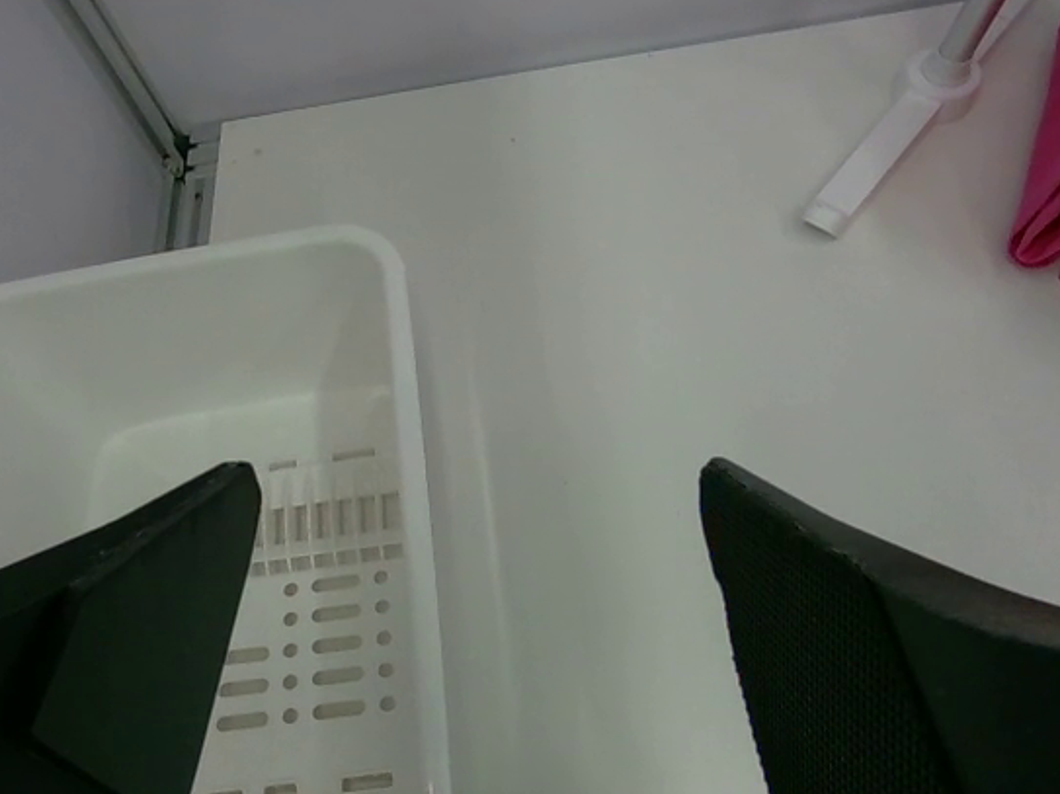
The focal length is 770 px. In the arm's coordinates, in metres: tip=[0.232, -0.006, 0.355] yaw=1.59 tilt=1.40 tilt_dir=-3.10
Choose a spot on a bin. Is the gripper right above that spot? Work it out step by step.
Bin: pixel (399, 303)
Spot straight below the gripper: (554, 711)
Gap right in the image ≈ -0.062 m
Gap up in the image ≈ 0.171 m
Image right, in the arm's axes = (cos(yaw), sin(yaw)) = (cos(1.59), sin(1.59)) = (-0.019, 1.000)
Image up, in the arm's axes = (-sin(yaw), cos(yaw)) = (-1.000, -0.019)
Move = gap right · image right + gap up · image up = -0.062 · (-0.019, 1.000) + 0.171 · (-1.000, -0.019) = (-0.170, -0.065) m
New position = tip + move = (0.232, -0.006) + (-0.170, -0.065) = (0.062, -0.071) m
Distance to move = √((-0.170)² + (-0.065)²) = 0.182 m
Lined up (within 0.02 m)? 0.182 ≥ 0.02, so no
